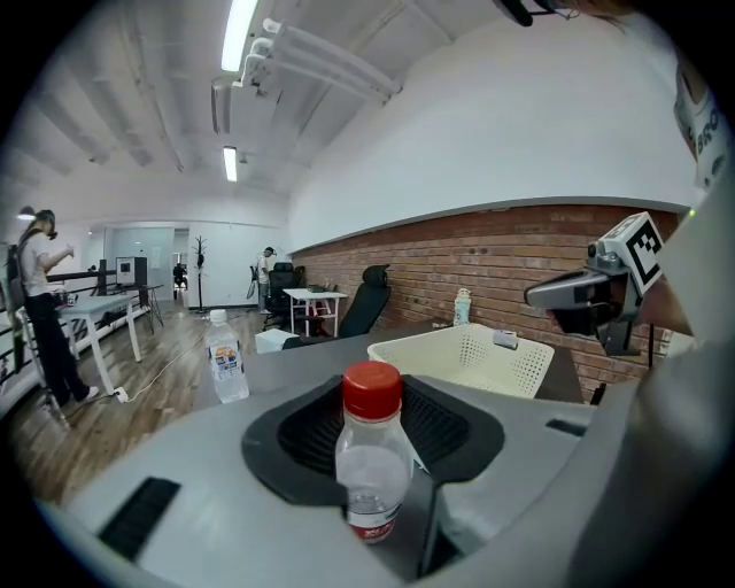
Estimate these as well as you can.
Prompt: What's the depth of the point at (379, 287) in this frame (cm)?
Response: 127.6 cm

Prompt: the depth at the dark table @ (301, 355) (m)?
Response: 0.535 m

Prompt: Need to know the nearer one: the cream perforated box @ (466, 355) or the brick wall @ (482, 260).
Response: The cream perforated box

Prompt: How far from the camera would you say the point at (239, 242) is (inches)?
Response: 143.7 in

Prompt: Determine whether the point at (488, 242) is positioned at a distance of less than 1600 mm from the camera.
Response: Yes

